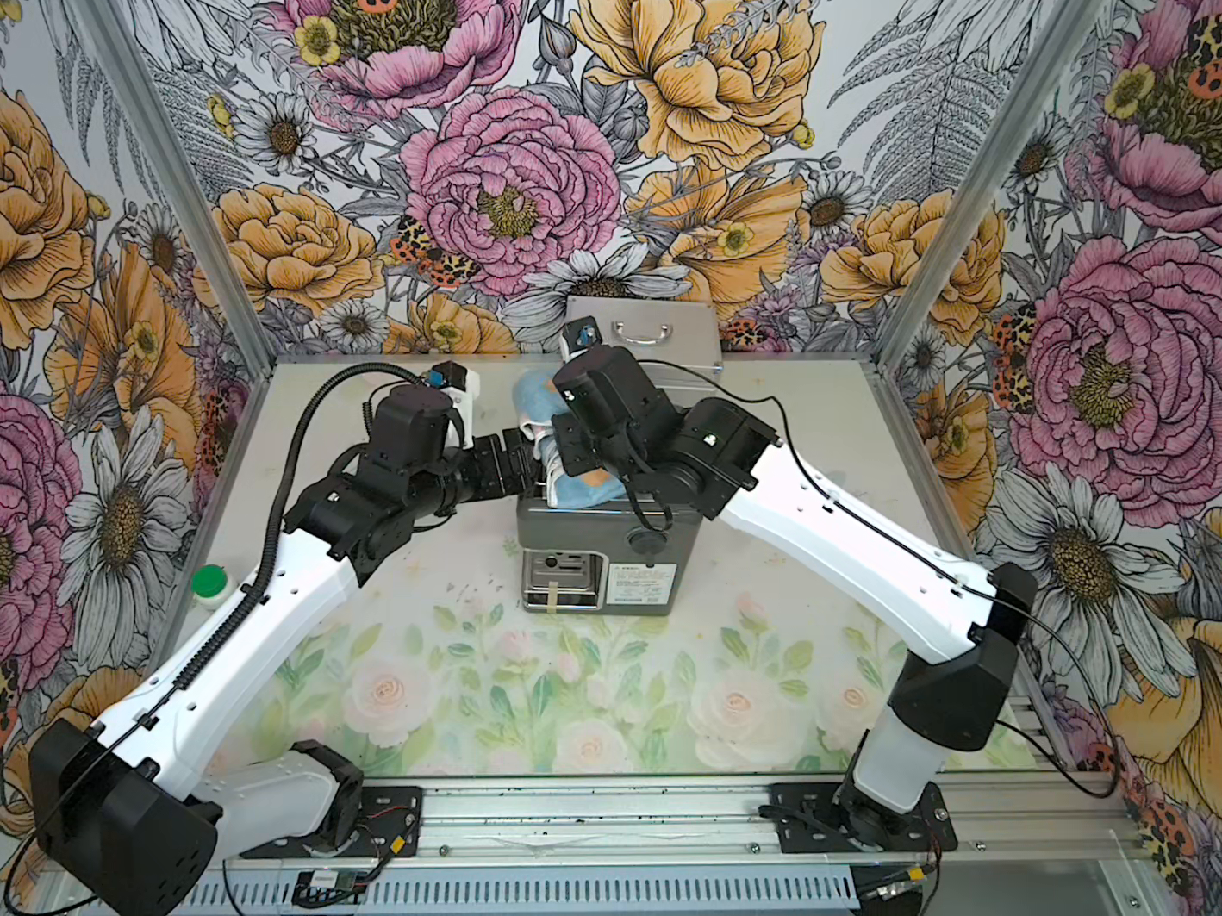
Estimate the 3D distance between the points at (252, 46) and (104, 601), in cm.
73.9
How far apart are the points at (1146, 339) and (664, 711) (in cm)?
70.7
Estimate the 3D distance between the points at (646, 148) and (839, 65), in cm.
27.1
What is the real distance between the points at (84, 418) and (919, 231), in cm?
124.4
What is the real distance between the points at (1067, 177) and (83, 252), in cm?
124.0
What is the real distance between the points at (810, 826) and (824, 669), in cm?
19.3
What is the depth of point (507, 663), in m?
0.878
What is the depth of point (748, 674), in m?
0.873
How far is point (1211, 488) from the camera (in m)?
0.668
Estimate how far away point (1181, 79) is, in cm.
69.3
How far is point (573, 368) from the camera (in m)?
0.547
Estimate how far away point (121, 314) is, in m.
0.872
